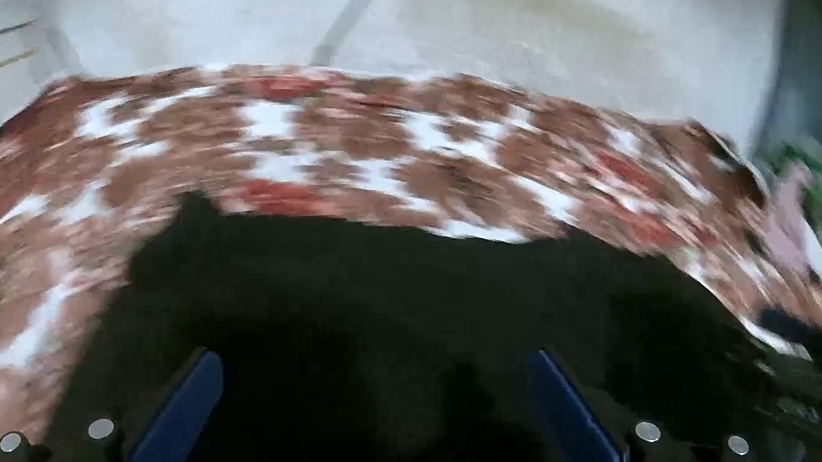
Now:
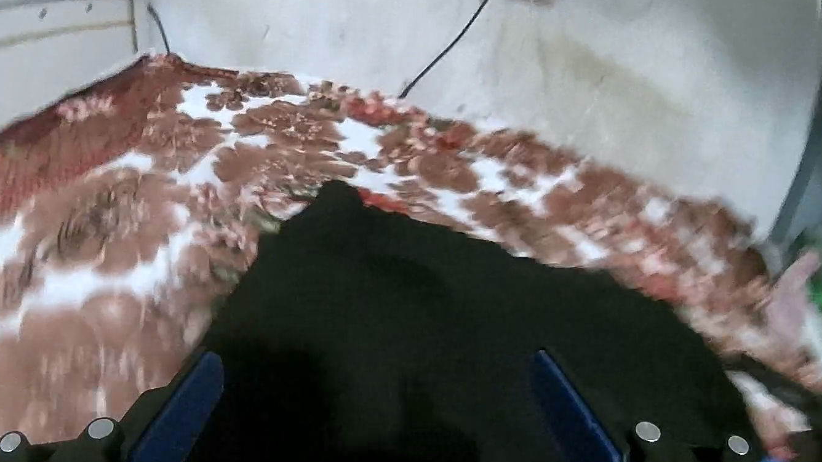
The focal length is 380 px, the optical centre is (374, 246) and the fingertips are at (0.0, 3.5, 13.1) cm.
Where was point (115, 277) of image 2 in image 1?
[1, 352]
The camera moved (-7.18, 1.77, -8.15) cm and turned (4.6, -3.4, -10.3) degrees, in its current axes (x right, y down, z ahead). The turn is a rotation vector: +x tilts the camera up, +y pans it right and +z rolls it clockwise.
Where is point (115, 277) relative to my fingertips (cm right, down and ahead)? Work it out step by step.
Match in image 1: (1, 352)
Lens distortion: too large to triangulate
Depth by eye ≈ 27.1 cm
Right of the camera ≈ -22.4 cm
Down from the camera ≈ 2.7 cm
From the fingertips = (right, down, depth) − fingertips = (-22.4, 2.7, 27.1) − (0.0, 3.5, 13.1) = (-22.4, -0.8, 14.0) cm
If I closed now, would that point be between the fingertips? no
